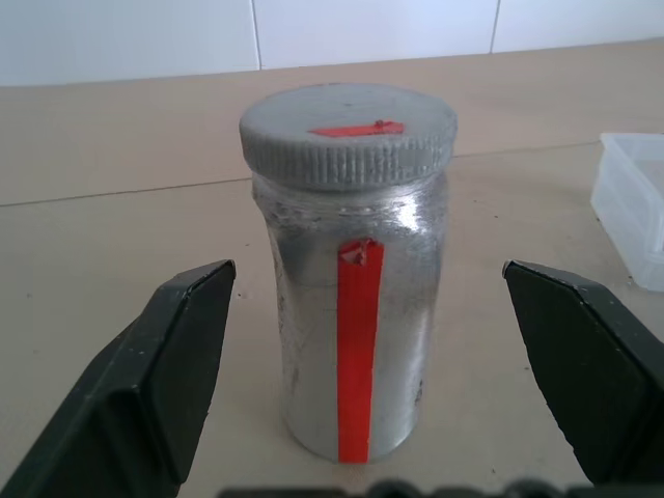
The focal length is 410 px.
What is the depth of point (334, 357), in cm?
10.8
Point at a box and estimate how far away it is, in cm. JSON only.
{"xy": [632, 206], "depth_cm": 20.6}
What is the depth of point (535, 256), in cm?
21.7
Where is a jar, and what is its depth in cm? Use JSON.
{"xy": [351, 301], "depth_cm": 9.6}
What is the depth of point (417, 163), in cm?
8.1
